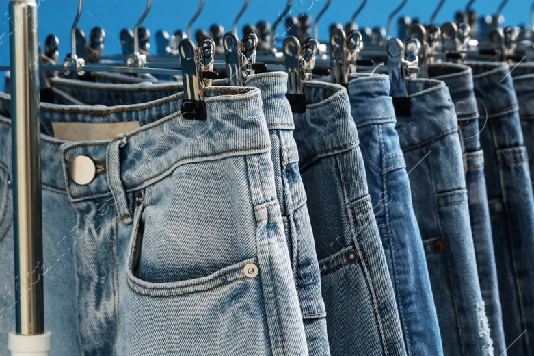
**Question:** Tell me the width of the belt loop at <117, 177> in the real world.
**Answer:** ~0.010 metres.

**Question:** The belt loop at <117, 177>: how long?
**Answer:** ~0.061 metres.

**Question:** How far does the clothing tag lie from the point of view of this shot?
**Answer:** ~1.041 metres.

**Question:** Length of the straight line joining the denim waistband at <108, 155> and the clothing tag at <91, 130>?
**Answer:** ~0.070 metres.

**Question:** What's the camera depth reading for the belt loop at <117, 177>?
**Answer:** ~0.979 metres.

